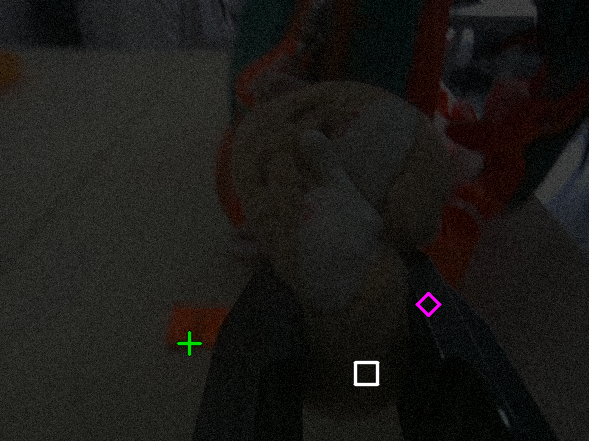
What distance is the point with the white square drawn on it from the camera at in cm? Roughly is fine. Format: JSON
{"value_cm": 6}
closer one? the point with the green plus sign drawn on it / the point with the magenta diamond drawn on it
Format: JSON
{"value": "point with the magenta diamond drawn on it"}
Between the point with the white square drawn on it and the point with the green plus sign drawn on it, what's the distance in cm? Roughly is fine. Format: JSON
{"value_cm": 16}
